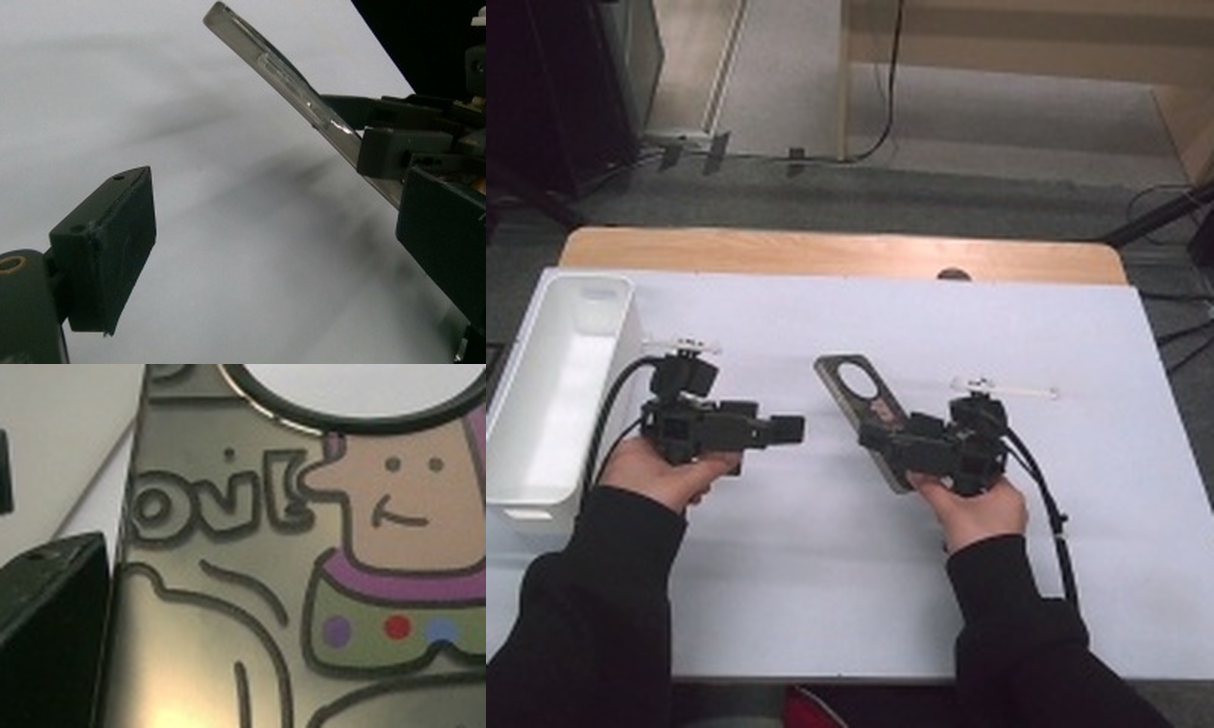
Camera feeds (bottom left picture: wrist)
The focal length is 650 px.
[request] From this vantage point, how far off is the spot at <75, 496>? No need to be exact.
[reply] 36 centimeters
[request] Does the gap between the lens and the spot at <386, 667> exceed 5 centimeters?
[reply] yep
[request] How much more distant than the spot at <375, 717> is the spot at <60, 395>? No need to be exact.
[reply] 27 centimeters
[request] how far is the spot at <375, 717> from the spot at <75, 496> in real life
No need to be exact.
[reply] 31 centimeters
